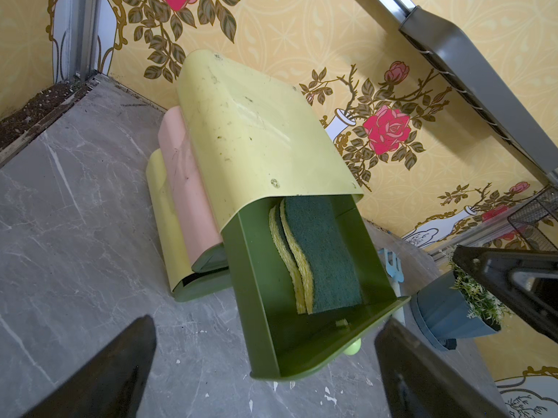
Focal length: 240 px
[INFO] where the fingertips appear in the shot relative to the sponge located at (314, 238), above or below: below
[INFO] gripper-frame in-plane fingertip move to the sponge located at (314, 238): right by 61mm / down by 81mm
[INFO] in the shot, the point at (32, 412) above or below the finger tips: below
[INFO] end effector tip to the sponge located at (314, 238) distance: 193mm
